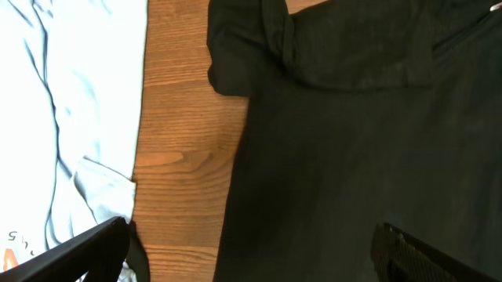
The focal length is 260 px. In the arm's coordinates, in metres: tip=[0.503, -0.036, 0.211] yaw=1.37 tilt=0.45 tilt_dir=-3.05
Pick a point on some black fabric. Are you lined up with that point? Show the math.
Black fabric: at (369, 74)
Spot straight below the gripper: (274, 165)
Offset right in the image ≈ 0.105 m
Offset up in the image ≈ 0.106 m
Image right, in the arm's axes = (cos(yaw), sin(yaw)) = (cos(1.37), sin(1.37)) = (0.199, 0.980)
Image up, in the arm's axes = (-sin(yaw), cos(yaw)) = (-0.980, 0.199)
Move = offset right × image right + offset up × image up = 0.105 × (0.199, 0.980) + 0.106 × (-0.980, 0.199) = (-0.083, 0.124) m
New position = tip + move = (0.503, -0.036) + (-0.083, 0.124) = (0.420, 0.088) m
Distance to move = √((-0.083)² + 0.124²) = 0.149 m
Lined up (within 0.02 m)? 0.149 ≥ 0.02, so no
